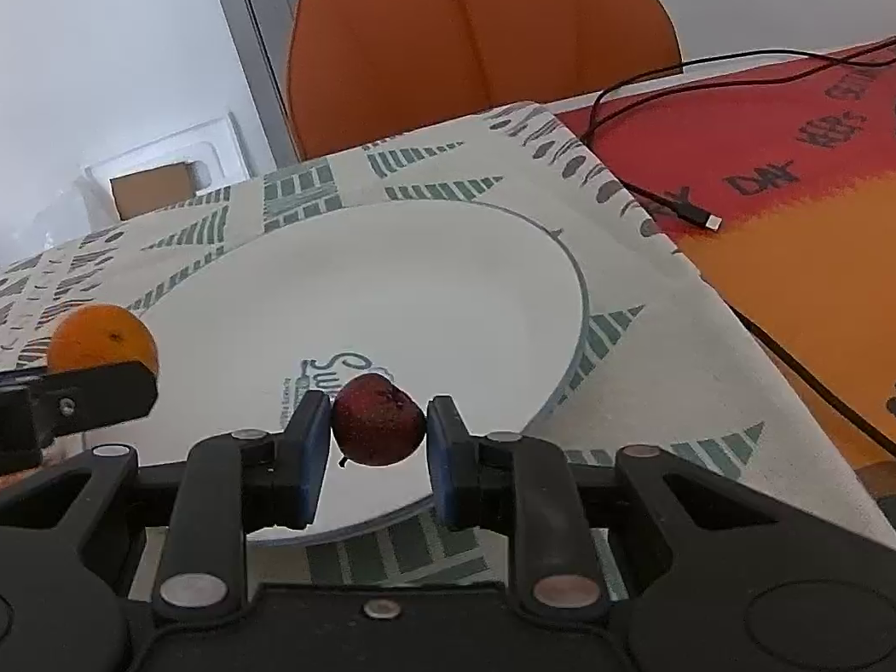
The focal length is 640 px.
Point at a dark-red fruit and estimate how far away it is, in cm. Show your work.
Location: (378, 420)
Endpoints: (346, 384), (402, 459)
Apparent span = √((402 - 346)² + (459 - 384)²) = 94 px
Actual span ≈ 1.9 cm
Distance from the camera = focal length · actual span / apparent span = 640 · 1.9 / 94 = 12.9 cm
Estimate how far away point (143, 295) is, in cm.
39.5
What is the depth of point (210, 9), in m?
1.550
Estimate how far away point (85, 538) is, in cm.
6.3
